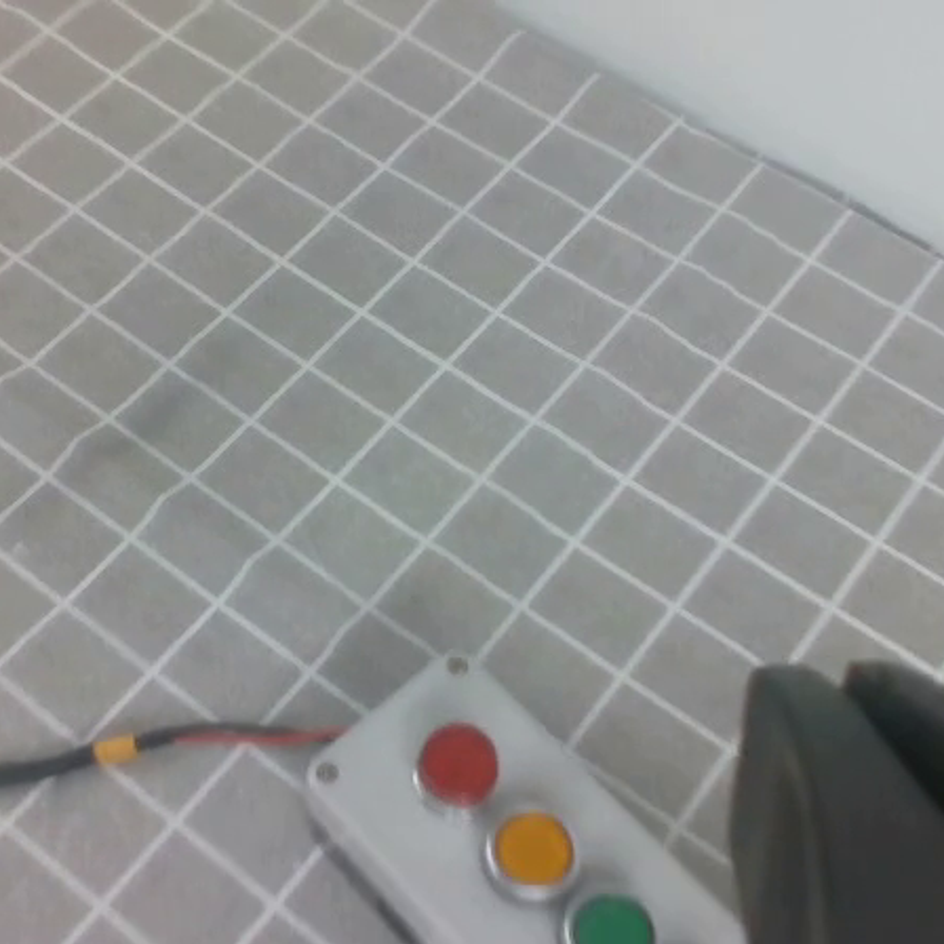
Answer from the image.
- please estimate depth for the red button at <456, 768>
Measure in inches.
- 16.0 in.
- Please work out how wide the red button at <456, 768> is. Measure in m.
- 0.025 m.
